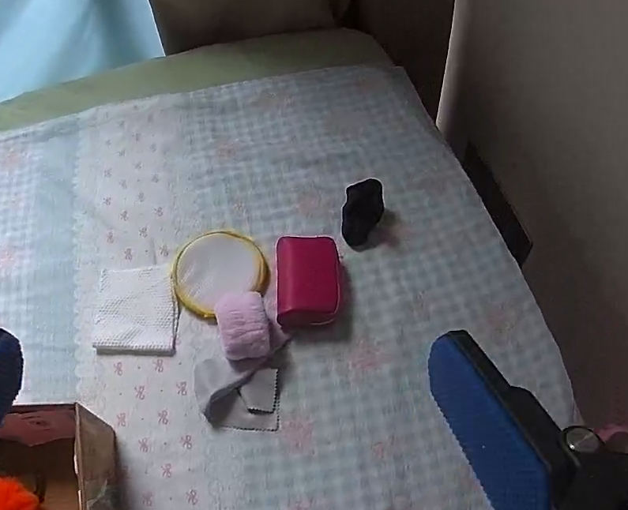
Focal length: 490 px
Guess how far the pink scrunchie at (243, 326) is from the lens. (Unit: centimeters) Answer: About 48.7 cm.
From the camera's point of view, which is nearer: the open cardboard box at (99, 478) or the point at (1, 20)? Answer: The open cardboard box at (99, 478).
What distance separates the white cloth at (134, 308) from the camera in centimeters? Answer: About 54.7 cm.
What depth does the camera see the magenta pouch at (306, 282) at in centimeters? Answer: About 52.4 cm.
